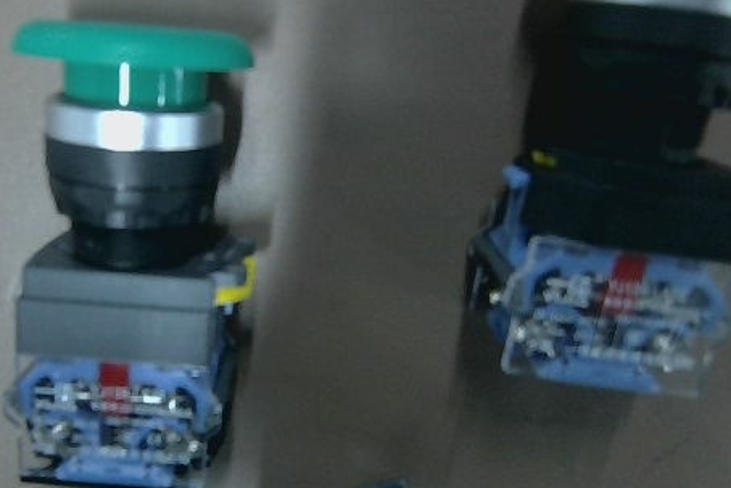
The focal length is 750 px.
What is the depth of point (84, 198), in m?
0.117
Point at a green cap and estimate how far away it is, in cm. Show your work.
Pixel: (118, 65)
Opposite edges: (128, 106), (135, 25)
Apparent size = √((135 − 128)² + (106 − 25)²) = 81 px
Physical size ≈ 1.2 cm
Depth = focal length × physical size / apparent size = 750 × 1.2 / 81 = 11.1 cm
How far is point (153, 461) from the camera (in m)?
0.129
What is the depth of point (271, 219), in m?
0.148
